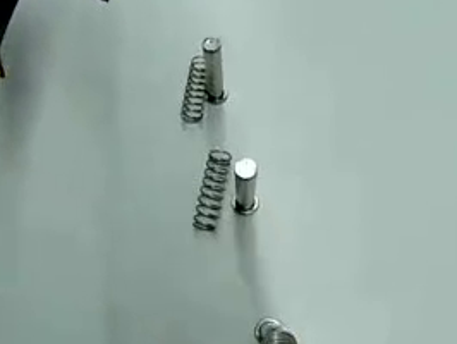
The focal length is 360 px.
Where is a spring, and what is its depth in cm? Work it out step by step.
Pixel: (215, 174)
Opposite edges: (203, 229), (222, 150)
Span in pixels = √((222 − 203)² + (229 − 150)²) = 81 px
Real span ≈ 5.5 cm
Distance = focal length × real span / span in pixels = 360 × 5.5 / 81 = 24.4 cm
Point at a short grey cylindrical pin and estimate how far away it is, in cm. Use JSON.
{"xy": [212, 47], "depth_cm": 20.8}
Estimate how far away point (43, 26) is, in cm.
27.6
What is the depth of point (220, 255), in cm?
22.1
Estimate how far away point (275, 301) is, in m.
0.21
